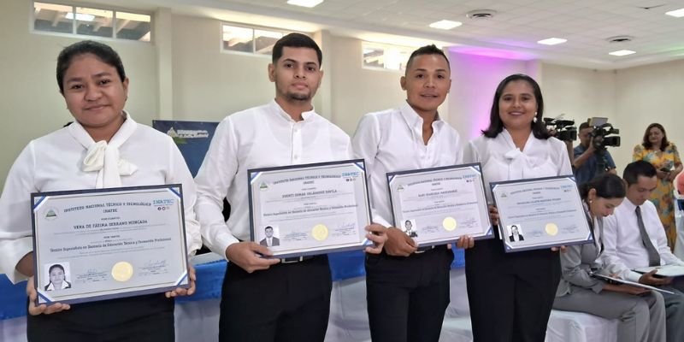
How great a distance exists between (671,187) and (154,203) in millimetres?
7371

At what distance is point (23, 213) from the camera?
1.48 metres

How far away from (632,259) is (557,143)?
137cm

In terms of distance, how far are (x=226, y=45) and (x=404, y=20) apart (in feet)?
10.5

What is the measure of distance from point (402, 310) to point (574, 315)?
57.6 inches

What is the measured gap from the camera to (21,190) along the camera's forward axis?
57.8 inches

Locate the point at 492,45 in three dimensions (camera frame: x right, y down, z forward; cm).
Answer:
(324, -270, 1148)

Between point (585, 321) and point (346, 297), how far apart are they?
52.1 inches

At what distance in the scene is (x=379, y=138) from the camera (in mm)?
2189

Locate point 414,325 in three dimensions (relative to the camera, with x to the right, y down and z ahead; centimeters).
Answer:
(29, 61, 211)

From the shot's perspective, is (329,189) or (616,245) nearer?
(329,189)

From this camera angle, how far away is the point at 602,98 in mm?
14367

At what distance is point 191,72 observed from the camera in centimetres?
889

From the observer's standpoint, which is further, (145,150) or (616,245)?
(616,245)

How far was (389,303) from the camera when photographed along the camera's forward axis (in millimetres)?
2014

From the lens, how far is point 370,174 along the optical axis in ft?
7.17

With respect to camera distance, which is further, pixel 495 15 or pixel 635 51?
pixel 635 51

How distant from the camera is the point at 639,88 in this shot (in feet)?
45.2

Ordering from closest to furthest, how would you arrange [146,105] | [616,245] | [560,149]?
[560,149], [616,245], [146,105]

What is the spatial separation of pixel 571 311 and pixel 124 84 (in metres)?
2.67

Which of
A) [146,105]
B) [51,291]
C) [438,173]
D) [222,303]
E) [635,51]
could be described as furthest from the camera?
[635,51]

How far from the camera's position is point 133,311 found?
1.48 meters

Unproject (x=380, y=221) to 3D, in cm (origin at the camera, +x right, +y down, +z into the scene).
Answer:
(15, 20, 205)
